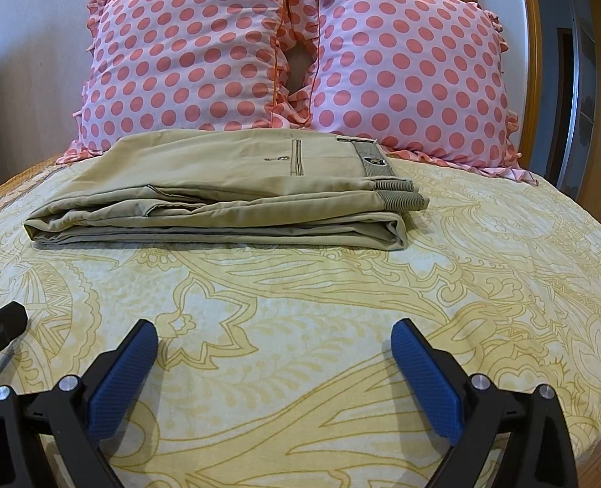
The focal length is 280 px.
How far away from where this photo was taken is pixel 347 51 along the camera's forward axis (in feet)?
1.233

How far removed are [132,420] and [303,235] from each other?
0.466 ft

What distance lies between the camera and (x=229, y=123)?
415mm

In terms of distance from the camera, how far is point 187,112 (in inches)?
15.84

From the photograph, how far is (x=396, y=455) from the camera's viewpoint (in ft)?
0.238

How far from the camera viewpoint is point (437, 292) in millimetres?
142

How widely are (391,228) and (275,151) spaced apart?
0.173 meters

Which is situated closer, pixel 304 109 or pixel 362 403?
pixel 362 403

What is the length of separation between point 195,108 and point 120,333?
40.6 cm

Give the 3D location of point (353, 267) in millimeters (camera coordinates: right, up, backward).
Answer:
(31, -14, -160)

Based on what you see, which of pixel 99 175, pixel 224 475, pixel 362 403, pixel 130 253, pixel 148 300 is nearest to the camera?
pixel 224 475

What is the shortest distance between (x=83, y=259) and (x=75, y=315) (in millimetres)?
58

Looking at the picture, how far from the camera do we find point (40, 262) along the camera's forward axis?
140 mm

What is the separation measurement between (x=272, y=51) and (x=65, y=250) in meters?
0.448

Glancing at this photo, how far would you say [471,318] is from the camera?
124 millimetres

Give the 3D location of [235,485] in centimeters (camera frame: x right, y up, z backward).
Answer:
(-1.8, -7.6, -6.2)

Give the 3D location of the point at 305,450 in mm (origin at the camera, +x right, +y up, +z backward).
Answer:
(3, -69, -75)

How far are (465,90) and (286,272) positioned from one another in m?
0.437

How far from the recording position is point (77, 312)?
0.362 ft

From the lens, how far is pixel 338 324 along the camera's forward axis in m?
0.125

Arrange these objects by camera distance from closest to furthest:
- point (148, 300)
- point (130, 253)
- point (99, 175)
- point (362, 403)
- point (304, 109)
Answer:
point (362, 403) < point (148, 300) < point (130, 253) < point (99, 175) < point (304, 109)

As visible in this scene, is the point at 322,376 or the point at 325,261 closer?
the point at 322,376

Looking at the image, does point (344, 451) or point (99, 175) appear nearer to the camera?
point (344, 451)
